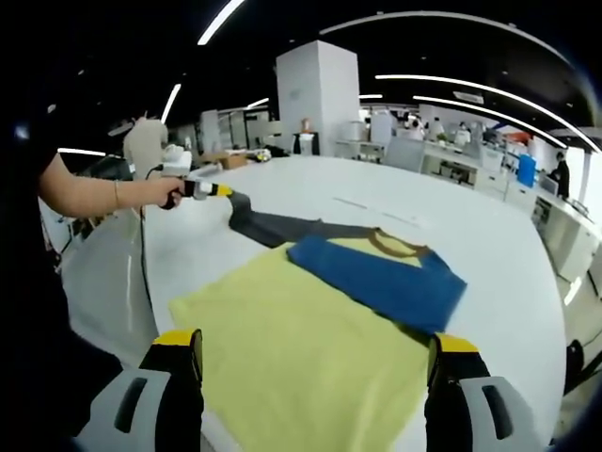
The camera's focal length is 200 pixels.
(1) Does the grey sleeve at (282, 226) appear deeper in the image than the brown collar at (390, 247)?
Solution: Yes
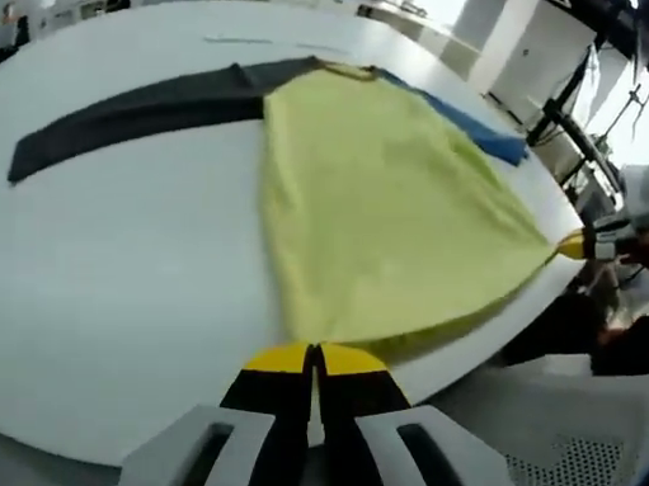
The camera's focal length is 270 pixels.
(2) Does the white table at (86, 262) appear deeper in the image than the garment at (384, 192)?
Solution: No
